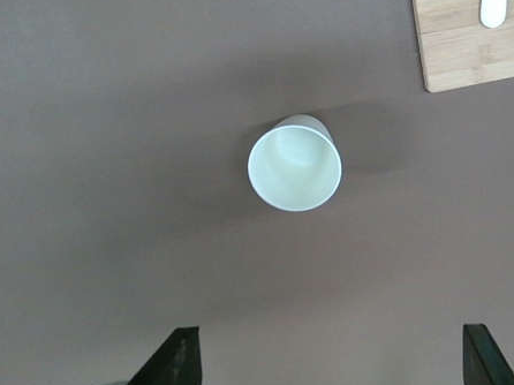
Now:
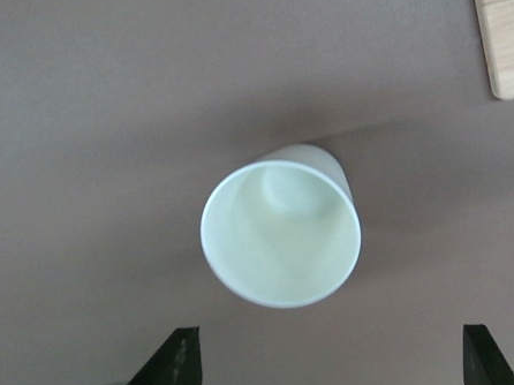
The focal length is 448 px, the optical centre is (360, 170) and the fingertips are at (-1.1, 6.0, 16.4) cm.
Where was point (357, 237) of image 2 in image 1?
[339, 170]
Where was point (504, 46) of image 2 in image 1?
[432, 60]
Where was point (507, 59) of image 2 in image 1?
[434, 67]
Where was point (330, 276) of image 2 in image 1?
[321, 194]
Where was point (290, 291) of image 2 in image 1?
[296, 203]
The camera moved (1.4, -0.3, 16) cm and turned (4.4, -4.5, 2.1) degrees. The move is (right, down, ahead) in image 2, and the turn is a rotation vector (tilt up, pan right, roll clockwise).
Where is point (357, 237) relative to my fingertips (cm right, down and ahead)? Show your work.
Match in image 1: (339, 170)
Lens distortion: small
Corrected for the turn = (339, 170) rotated by (-4.4, 4.5, -2.1) degrees = (375, 205)
Parallax in y = 205 - 237 = -32 px
Pixels from centre = 205 - 170 = 35 px
Depth = (focal length * move down - pixels from centre * move ahead) / parallax = (448 * (-0.3) - 35 * 16) / (-32) = (-134.4 - 560) / (-32) = -694.4 / (-32) = 21.7 cm
Right of the camera = (x - centre x) * depth / focal length = (357 - 360) * 21.7 / 448 = -0.1 cm
Down from the camera = (y - centre y) * depth / focal length = (237 - 170) * 21.7 / 448 = 3.2 cm
From the fingertips = (right, down, depth) - fingertips = (-0.1, 3.2, 21.7) - (-1.1, 6.0, 16.4) = (1.0, -2.8, 5.3) cm
Is that point where the fingertips would close? no
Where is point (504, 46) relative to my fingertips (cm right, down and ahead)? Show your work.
Match in image 1: (432, 60)
Lens distortion: small
Corrected for the turn = (432, 60) rotated by (-4.4, 4.5, -2.1) degrees = (464, 91)
Parallax in y = 91 - 46 = 45 px
Pixels from centre = 91 - 170 = -79 px
Depth = (focal length * move down - pixels from centre * move ahead) / parallax = (448 * (-0.3) - (-79) * 16) / 45 = (-134.4 - (-1264)) / 45 = 1129.6 / 45 = 25.1 cm
Right of the camera = (x - centre x) * depth / focal length = (504 - 360) * 25.1 / 448 = 8.1 cm
Down from the camera = (y - centre y) * depth / focal length = (46 - 170) * 25.1 / 448 = -6.9 cm
From the fingertips = (right, down, depth) - fingertips = (8.1, -6.9, 25.1) - (-1.1, 6.0, 16.4) = (9.2, -12.9, 8.7) cm
Is that point where the fingertips would close? no
